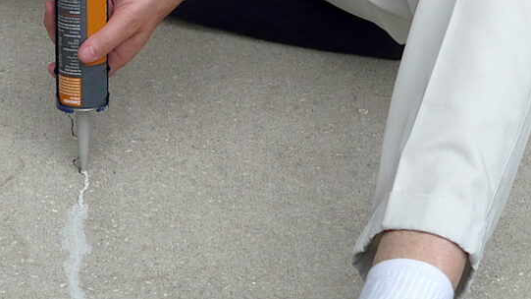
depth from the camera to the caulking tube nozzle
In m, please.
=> 1.74 meters
